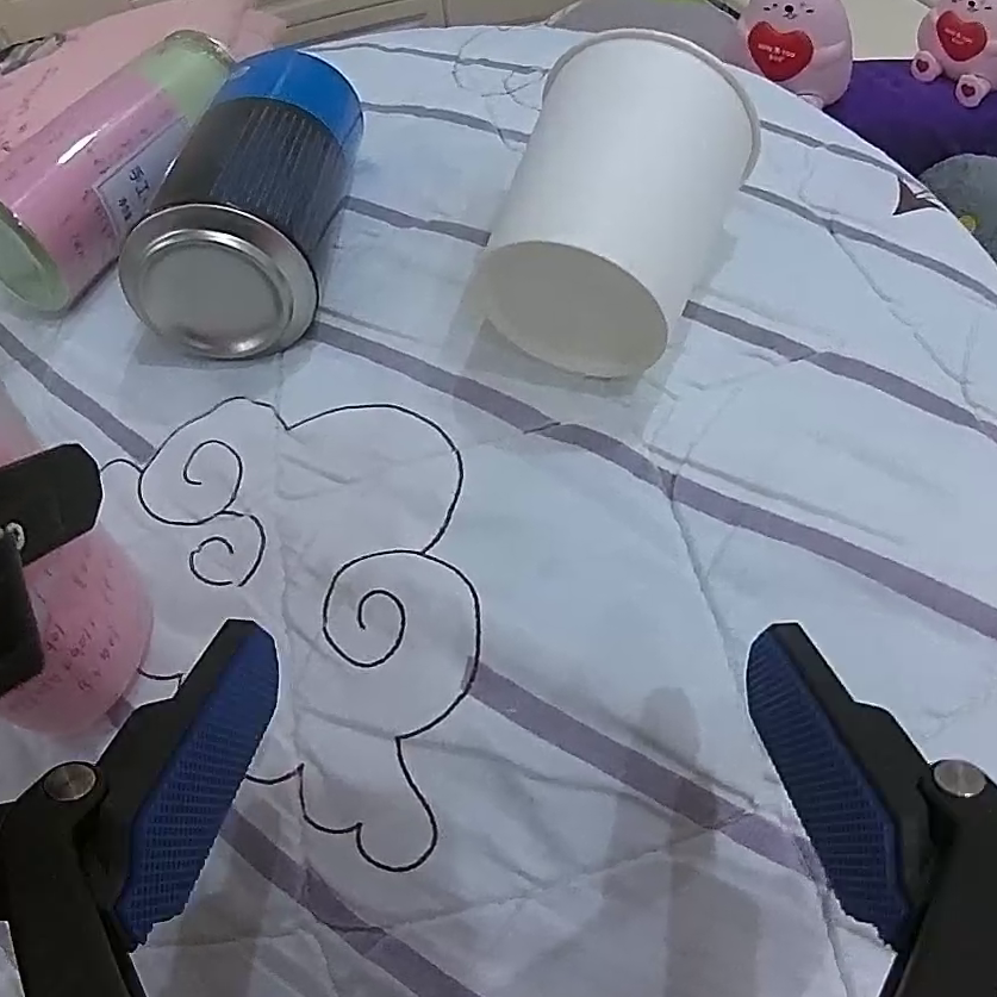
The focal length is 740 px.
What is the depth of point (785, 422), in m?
0.187
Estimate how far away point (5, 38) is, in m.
1.382
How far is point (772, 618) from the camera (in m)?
0.154
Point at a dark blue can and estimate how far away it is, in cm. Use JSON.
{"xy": [220, 262], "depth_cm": 19.5}
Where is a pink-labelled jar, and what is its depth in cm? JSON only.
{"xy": [55, 209], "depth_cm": 22.7}
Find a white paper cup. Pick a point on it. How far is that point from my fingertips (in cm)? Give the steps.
Where the fingertips would meet: pixel (514, 646), depth ≈ 12.9 cm
White paper cup: pixel (643, 144), depth ≈ 17.9 cm
Ahead = object depth - fingertip depth = 17.9 - 12.9 = 5.0 cm
Right of the fingertips ≈ 3.4 cm
Down from the fingertips ≈ -11.4 cm
Total distance = √(ahead² + right² + down²) = √(5.0² + 3.4² + (-11.4)²) = 12.9 cm
